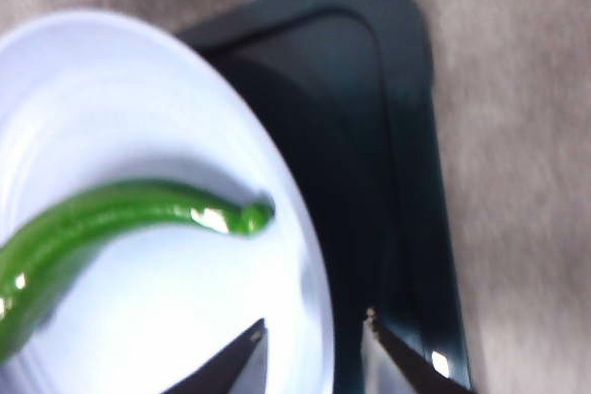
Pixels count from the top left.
<question>Pick up or down. In the frame, which way is the pepper at pixel column 105, row 228 from the plate at pixel column 136, row 336?
A: up
B: down</question>
<answer>A</answer>
<question>Based on the image, should the gripper go right or left to line up with the pepper at pixel column 105, row 228?
A: right
B: left</question>
<answer>B</answer>
<question>Need to move the gripper toward the plate at pixel column 136, row 336 — which way sideways should it go?
A: left
B: right</question>
<answer>A</answer>
